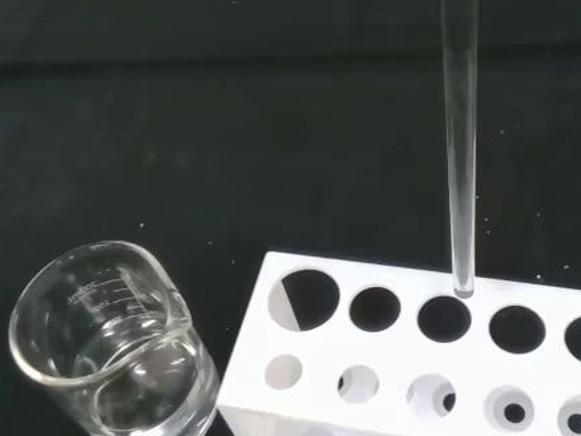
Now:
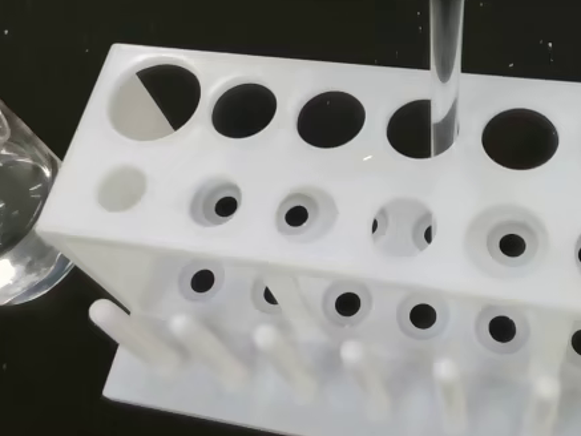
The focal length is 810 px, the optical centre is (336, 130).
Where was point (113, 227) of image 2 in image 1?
[278, 402]
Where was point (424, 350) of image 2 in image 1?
out of view
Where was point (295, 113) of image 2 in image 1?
[415, 313]
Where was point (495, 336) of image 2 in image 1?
out of view
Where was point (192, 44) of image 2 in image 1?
[297, 240]
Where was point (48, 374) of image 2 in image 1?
out of view
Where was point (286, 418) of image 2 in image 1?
out of view
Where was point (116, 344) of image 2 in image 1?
out of view
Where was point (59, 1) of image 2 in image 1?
[184, 201]
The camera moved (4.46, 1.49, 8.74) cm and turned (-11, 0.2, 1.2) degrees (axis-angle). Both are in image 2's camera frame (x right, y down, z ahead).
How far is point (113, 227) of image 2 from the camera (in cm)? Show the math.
In image 1: (278, 402)
Lens distortion: small
With the camera's turn undone = (278, 402) rotated by (11, -0.2, -1.2) degrees = (282, 239)
Disparity in x = 282 - 113 = 169 px
Pixels from centre = 282 - 336 = -54 px
Depth = (focal length * move right - pixels from centre * move ahead) / disparity = (810 * 4.46 - (-54) * 8.74) / 169 = (3612.6 - (-471.96)) / 169 = 4084.56 / 169 = 24.2 cm
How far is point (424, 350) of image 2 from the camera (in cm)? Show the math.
In image 1: out of view, so can't triangulate
Depth: about 29.4 cm
